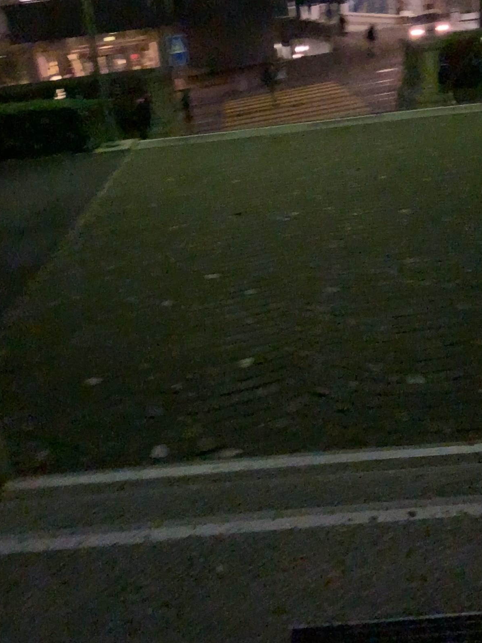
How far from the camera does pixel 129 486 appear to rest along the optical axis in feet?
7.88

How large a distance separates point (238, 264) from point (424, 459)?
279cm

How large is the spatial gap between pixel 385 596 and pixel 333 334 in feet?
7.34

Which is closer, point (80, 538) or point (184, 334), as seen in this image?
point (80, 538)

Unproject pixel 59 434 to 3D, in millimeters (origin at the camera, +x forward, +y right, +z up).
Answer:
(3088, -862, -538)

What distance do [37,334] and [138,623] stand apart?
2846mm

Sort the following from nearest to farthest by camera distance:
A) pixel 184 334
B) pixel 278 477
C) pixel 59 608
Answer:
pixel 59 608
pixel 278 477
pixel 184 334

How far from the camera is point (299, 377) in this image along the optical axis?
336 centimetres

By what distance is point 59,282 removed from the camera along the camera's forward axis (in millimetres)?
4973

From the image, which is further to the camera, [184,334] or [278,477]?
[184,334]

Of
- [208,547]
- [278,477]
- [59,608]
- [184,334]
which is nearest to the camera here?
[59,608]

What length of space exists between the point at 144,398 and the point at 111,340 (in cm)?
76

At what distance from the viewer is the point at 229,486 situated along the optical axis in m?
2.26

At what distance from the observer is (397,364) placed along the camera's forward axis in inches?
133

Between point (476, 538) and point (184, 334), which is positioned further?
point (184, 334)

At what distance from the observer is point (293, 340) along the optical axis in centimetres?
371

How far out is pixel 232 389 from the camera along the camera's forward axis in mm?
3319

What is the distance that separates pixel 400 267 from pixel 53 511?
3065 millimetres

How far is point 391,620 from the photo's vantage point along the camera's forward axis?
152 cm

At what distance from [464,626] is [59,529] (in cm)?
122

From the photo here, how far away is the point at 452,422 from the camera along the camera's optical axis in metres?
2.85

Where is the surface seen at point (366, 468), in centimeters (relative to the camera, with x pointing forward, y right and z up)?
(237, 46, -54)

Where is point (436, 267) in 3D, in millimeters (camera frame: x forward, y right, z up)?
(4445, 1344, 372)
